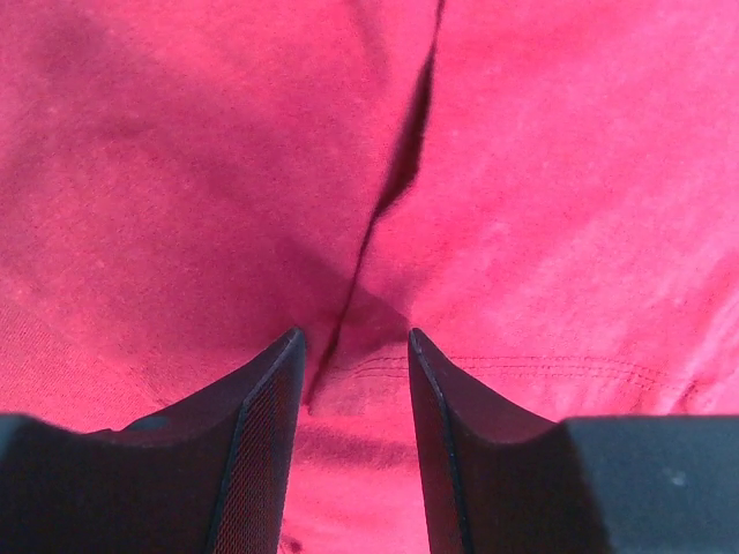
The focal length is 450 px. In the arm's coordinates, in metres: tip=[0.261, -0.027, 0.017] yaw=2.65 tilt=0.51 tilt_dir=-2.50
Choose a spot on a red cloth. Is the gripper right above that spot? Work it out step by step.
Red cloth: pixel (199, 149)
Going straight down, the gripper lands at: (351, 334)
Offset right in the image ≈ -0.039 m
Offset up in the image ≈ 0.062 m
Image right, in the arm's axes = (cos(yaw), sin(yaw)) = (cos(2.65), sin(2.65)) = (-0.882, 0.472)
Image up, in the arm's axes = (-sin(yaw), cos(yaw)) = (-0.472, -0.882)
Move = offset right × image right + offset up × image up = -0.039 × (-0.882, 0.472) + 0.062 × (-0.472, -0.882) = (0.005, -0.073) m
Goal = tip + move = (0.261, -0.027) + (0.005, -0.073) = (0.266, -0.100) m
Distance to move = √(0.005² + (-0.073)²) = 0.073 m
Lined up (within 0.02 m)? 0.073 ≥ 0.02, so no
